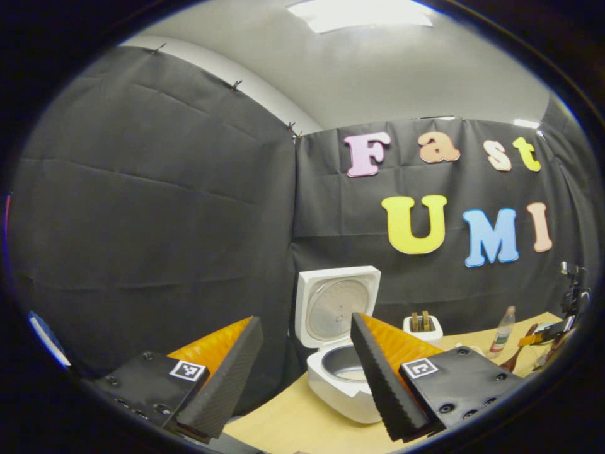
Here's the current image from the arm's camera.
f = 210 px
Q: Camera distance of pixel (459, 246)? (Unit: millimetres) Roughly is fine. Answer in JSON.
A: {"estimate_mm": 778}
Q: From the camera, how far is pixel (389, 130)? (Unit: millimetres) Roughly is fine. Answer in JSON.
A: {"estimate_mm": 1118}
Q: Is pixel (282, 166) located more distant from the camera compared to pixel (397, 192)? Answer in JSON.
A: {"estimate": true}
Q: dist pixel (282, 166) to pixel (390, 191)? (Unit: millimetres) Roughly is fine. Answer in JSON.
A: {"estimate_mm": 726}
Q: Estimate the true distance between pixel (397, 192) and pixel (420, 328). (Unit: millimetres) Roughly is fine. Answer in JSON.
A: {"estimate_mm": 792}
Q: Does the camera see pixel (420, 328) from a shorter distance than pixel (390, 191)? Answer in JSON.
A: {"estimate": true}
